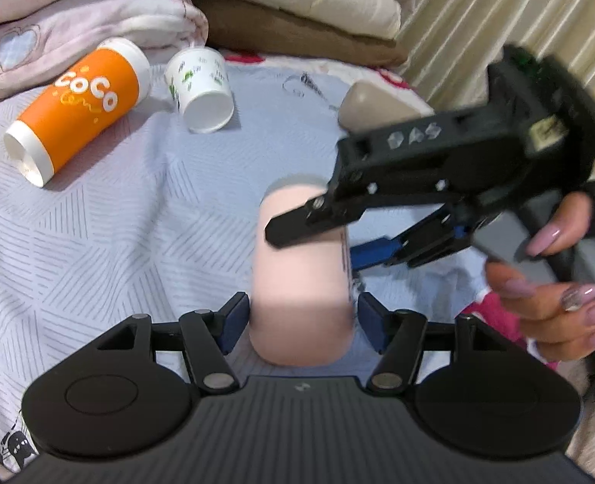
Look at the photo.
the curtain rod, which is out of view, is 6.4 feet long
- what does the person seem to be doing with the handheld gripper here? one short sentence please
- they seem to be using it to grip or handle a pale pink cylindrical object on the bed.
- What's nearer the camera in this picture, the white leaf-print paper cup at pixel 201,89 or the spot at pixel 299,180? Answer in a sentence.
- Looking at the white leaf-print paper cup at pixel 201,89 and the spot at pixel 299,180, the camera sits closer to the spot at pixel 299,180.
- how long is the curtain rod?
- 6.4 feet
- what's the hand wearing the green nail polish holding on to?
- the nail polish is actually pink, not green, and the hand is holding a black gripper tool.
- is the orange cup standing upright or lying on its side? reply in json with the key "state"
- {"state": "lying on its side"}
